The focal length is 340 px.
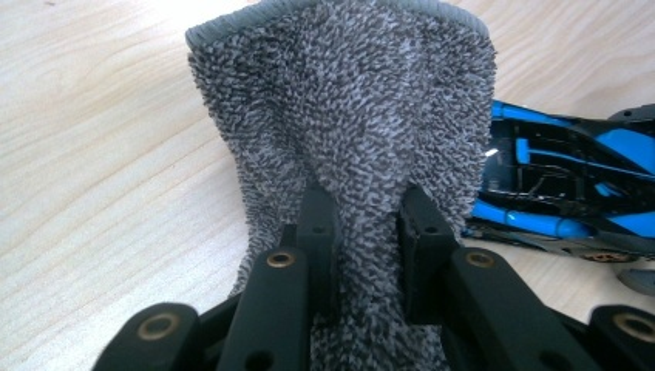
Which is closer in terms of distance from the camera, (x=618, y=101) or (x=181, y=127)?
(x=181, y=127)

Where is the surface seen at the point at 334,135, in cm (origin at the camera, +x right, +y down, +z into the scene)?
(0.2, -1.3, 8.8)

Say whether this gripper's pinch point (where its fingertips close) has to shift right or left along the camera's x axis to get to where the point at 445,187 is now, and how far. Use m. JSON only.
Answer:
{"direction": "right", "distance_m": 0.025}

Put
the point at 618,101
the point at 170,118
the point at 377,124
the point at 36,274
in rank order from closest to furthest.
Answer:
the point at 377,124
the point at 36,274
the point at 170,118
the point at 618,101

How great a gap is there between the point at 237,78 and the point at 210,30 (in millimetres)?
14

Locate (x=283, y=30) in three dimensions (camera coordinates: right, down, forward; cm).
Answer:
(-1.2, -4.3, 9.3)

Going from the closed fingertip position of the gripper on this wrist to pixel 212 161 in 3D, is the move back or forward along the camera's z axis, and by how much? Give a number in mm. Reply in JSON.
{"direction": "forward", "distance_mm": 41}

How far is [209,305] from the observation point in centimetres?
13.5

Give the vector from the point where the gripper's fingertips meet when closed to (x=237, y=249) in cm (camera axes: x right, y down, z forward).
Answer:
(-4.8, 2.0, 3.0)

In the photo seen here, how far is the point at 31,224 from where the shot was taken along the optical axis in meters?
0.134

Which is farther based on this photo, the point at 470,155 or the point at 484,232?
the point at 484,232

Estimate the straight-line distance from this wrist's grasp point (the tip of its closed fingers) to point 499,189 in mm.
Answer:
68

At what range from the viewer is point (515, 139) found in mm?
142

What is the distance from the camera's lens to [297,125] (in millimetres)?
93

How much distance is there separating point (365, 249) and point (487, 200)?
8.2 cm

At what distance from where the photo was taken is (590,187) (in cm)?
14.0

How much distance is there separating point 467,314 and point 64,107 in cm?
18.2

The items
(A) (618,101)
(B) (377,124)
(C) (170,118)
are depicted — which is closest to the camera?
(B) (377,124)

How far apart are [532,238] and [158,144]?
0.172 metres

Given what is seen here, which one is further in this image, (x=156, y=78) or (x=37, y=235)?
(x=156, y=78)

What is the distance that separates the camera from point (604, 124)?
0.159m

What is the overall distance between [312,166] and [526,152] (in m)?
0.097

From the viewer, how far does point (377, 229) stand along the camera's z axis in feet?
0.276

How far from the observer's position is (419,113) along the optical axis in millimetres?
96

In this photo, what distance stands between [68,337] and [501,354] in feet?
0.483

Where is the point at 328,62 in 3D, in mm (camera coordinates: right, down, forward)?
(0, -33, 90)

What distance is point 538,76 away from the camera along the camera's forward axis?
0.200m
